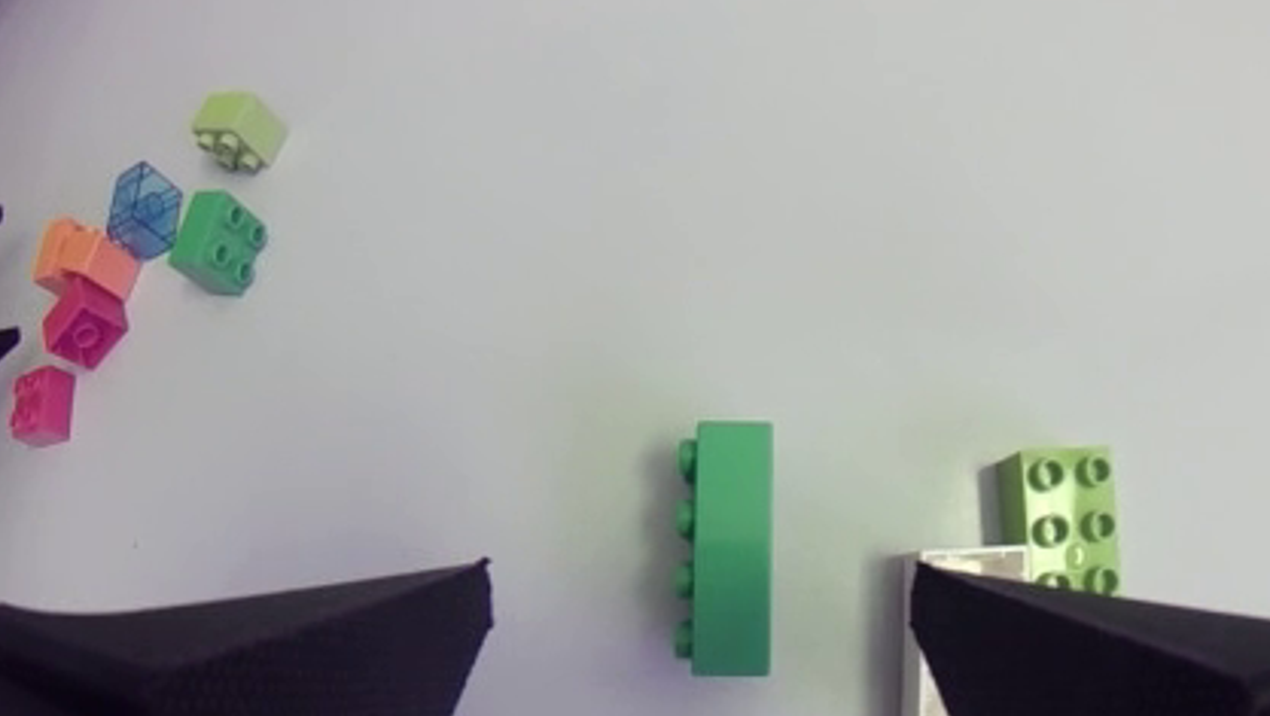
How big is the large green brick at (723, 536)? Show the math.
Actual size ~ 6.1 cm
Endpoints: (721, 675), (726, 425)
Size in pixels = sqrt((726 - 721)**2 + (675 - 425)**2) = 250 px
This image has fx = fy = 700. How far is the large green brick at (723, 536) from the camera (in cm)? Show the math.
Distance from the camera = focal length * actual size / size in pixels = 700 * 6.1 / 250 = 17.1 cm
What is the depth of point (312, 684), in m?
0.062
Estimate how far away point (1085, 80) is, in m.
0.236
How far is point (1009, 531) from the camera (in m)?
0.186
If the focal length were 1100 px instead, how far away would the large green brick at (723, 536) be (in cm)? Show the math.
Distance from the camera = focal length * actual size / size in pixels = 1100 * 6.1 / 250 = 26.8 cm
